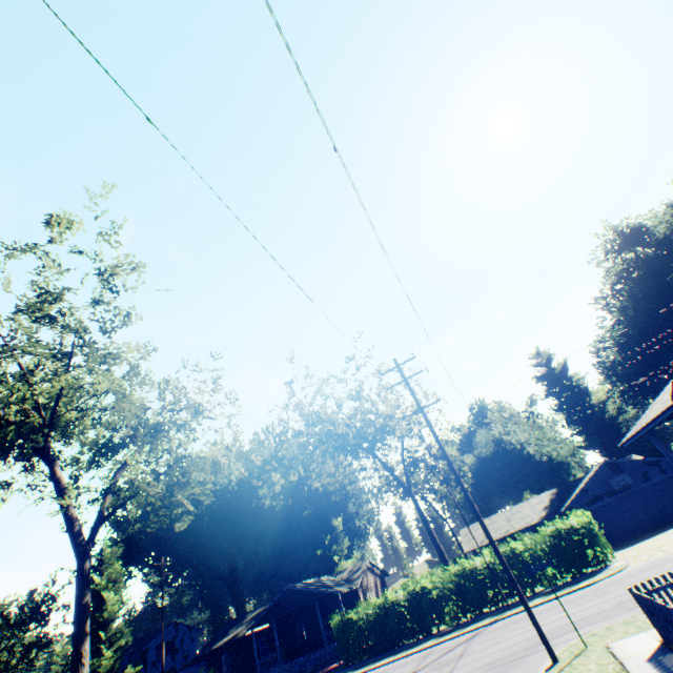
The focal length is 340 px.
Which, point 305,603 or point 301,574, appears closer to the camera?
point 305,603

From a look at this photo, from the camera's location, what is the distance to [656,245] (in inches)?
1663

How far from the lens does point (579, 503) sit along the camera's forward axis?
30.5m

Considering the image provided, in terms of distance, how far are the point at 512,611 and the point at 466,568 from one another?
4.09 m

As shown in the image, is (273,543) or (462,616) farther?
(273,543)

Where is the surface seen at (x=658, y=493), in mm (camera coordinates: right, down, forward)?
(27567, 13446, 28781)

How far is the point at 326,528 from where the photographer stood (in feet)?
201

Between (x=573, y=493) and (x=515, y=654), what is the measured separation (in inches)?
985

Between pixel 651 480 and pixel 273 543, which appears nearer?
pixel 651 480

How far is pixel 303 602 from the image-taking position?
3322 centimetres

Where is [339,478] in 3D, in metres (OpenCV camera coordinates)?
(0.54, 29.19, 68.94)

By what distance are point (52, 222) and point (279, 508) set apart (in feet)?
173

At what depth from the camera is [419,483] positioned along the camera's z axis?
54594 millimetres

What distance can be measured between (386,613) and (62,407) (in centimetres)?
2569

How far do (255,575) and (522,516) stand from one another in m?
43.7

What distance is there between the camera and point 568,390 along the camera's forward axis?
49250mm

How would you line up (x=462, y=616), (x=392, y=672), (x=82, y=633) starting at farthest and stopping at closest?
1. (x=462, y=616)
2. (x=392, y=672)
3. (x=82, y=633)

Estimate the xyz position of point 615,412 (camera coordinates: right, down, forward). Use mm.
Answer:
(39047, 10663, 47062)

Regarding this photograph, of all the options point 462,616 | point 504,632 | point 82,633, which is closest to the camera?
point 82,633

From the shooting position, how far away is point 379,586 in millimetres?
41438

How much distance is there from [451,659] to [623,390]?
54871mm

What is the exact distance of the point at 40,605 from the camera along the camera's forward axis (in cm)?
4716

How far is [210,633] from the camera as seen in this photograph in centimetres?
7019
